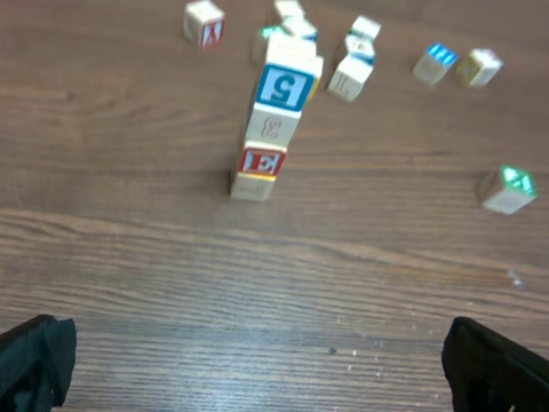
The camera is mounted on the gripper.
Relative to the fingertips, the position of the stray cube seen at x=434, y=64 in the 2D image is higher.
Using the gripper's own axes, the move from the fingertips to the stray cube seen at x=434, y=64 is 21.6 cm right, 3.2 cm up and 38.4 cm forward.
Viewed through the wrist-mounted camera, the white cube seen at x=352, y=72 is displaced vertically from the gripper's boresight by 2.9 cm up.
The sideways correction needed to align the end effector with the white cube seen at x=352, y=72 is 10.7 cm right.
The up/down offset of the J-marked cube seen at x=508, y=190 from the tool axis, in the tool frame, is 6.0 cm down.
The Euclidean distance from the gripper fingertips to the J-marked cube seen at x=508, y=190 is 33.6 cm.
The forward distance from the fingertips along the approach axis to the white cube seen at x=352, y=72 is 32.3 cm.
